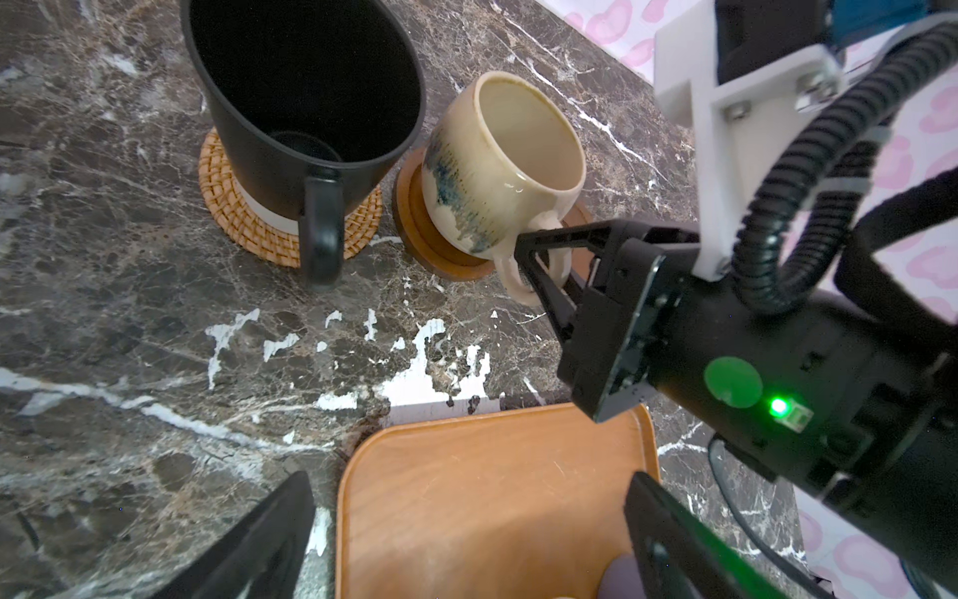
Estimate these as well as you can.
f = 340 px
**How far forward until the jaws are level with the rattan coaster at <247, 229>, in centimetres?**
About 13.5 centimetres along the axis.

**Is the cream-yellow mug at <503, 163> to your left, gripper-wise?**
No.

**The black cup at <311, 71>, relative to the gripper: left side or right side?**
Hmm, left.

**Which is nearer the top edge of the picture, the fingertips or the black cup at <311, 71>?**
The black cup at <311, 71> is nearer the top of the picture than the fingertips.

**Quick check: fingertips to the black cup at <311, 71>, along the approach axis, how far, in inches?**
I'd say 5.8 inches.

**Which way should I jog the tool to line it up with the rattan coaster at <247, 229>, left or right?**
Going by the photo, left.

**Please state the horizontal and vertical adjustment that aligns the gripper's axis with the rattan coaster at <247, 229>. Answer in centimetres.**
Go 12.7 centimetres left and 3.3 centimetres up.

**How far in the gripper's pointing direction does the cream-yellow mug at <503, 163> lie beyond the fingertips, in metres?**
Something like 0.128 metres.

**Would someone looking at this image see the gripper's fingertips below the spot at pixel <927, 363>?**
Yes.

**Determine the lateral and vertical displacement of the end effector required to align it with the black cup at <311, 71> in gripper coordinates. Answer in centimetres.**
It's 7.9 centimetres left and 10.8 centimetres up in the gripper's frame.

